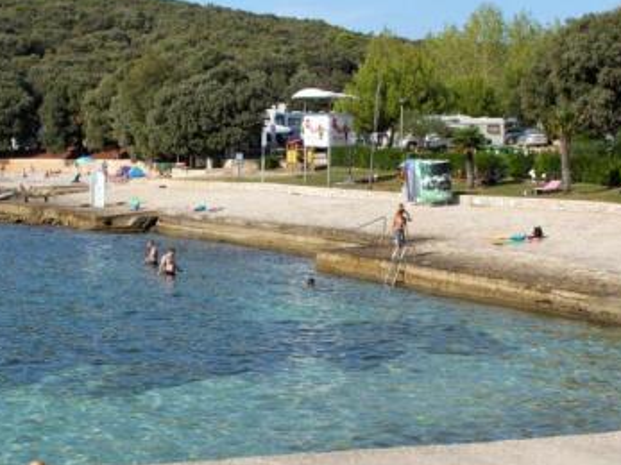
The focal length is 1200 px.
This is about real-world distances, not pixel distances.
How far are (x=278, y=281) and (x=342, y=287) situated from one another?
9.25ft

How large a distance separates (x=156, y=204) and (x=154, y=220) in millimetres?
5904

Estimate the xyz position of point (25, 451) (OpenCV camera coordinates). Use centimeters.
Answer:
(-419, 323, 1734)

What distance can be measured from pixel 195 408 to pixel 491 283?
1488cm

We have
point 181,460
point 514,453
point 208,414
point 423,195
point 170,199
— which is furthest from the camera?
point 170,199

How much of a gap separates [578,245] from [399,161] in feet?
94.8

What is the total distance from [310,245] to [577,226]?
449 inches

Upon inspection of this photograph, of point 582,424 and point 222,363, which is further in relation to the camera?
point 222,363

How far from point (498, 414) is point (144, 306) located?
1591 centimetres

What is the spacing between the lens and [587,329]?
2839 cm

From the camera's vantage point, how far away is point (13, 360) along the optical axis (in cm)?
2515

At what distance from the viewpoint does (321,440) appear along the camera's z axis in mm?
18078

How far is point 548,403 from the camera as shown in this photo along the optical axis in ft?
69.0

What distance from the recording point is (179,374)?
23.6 meters

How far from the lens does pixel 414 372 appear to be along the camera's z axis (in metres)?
23.7

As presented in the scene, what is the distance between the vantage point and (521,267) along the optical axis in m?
35.2

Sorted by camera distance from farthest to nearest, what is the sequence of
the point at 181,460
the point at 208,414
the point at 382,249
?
the point at 382,249, the point at 208,414, the point at 181,460

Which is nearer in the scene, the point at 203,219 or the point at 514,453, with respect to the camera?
the point at 514,453

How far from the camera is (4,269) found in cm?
4330

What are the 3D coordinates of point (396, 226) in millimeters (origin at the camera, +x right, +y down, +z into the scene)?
(2863, -203, 40610)

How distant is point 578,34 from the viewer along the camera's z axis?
2380 inches

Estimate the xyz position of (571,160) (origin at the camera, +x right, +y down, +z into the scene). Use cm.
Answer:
(1133, -313, 5351)

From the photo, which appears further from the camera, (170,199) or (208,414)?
(170,199)
